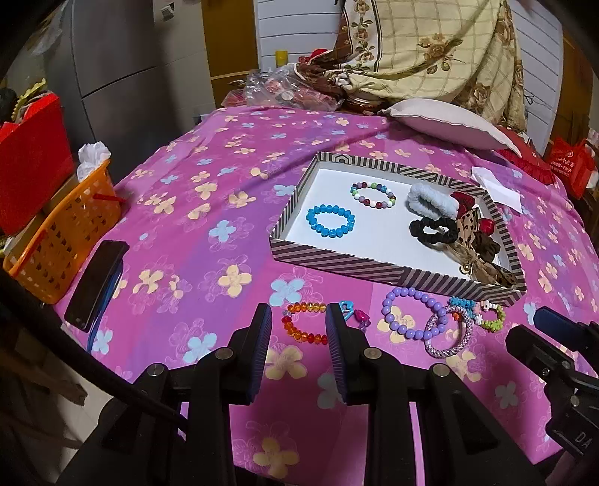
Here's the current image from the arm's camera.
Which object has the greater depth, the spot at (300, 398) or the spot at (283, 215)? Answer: the spot at (283, 215)
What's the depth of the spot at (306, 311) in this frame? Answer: 23.1 cm
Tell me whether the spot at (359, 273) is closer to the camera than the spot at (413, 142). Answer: yes
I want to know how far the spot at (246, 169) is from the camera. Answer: 39.3 cm
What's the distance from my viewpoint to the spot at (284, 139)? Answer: 52.5 cm
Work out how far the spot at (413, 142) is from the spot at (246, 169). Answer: 44.2 cm
